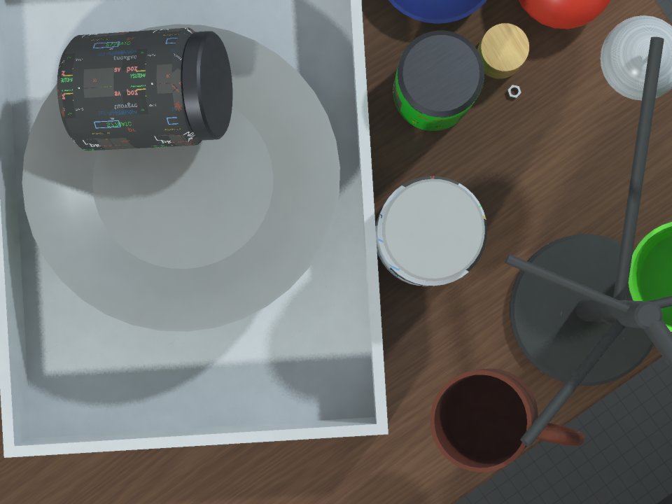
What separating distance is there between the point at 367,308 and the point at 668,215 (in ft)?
0.853

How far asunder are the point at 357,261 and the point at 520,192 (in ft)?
0.479

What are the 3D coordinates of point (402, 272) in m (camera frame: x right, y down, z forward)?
(0.050, 0.015, 1.283)

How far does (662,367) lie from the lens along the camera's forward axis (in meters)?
2.359

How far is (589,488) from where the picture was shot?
2.356 meters

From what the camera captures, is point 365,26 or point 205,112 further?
point 365,26

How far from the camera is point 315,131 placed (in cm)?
135.7

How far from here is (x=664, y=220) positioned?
4.641 ft

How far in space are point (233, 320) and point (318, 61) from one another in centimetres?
23.9

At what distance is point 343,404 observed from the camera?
1.410 meters

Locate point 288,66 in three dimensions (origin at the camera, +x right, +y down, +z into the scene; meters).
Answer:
(-0.038, -0.147, 1.364)

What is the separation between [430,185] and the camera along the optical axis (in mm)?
1267

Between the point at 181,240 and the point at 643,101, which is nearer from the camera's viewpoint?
the point at 643,101

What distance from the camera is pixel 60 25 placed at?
141.7cm

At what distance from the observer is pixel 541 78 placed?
1.418m

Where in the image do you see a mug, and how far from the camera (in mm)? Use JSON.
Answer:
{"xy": [488, 420], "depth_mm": 1280}

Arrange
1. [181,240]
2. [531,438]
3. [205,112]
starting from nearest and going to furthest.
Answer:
1. [531,438]
2. [205,112]
3. [181,240]

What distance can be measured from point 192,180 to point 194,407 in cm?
19.1

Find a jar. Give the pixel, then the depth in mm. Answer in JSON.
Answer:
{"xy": [145, 89], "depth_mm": 1266}
